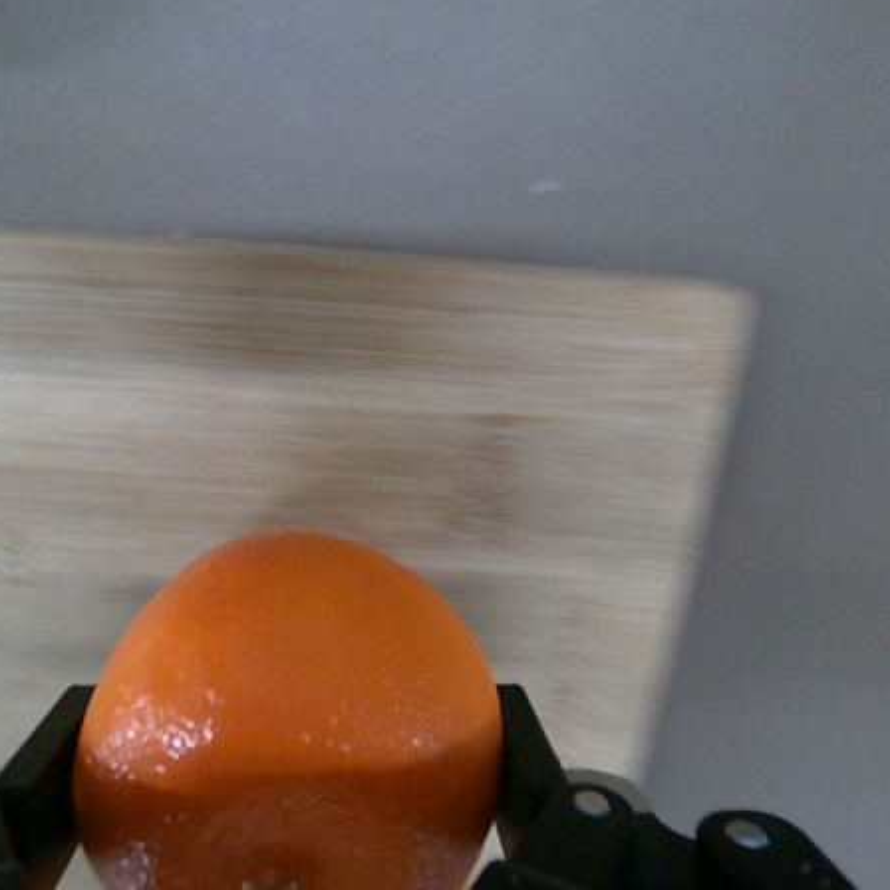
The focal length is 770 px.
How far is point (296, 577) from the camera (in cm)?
12.4
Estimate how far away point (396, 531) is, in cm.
19.9
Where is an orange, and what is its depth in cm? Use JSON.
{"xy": [291, 730], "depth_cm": 10.8}
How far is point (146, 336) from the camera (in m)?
0.18
